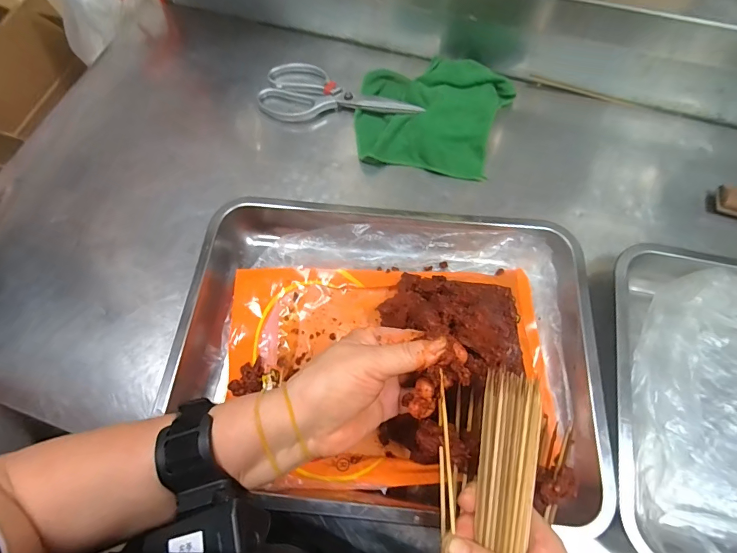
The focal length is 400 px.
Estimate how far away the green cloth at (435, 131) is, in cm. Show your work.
Edges: (360, 91), (516, 92)
Real size ≈ 20.2 cm
Size in pixels = √((516 - 360)² + (92 - 91)²) = 156 px
Distance from the camera = focal length · real size / size in pixels = 400 · 20.2 / 156 = 51.8 cm
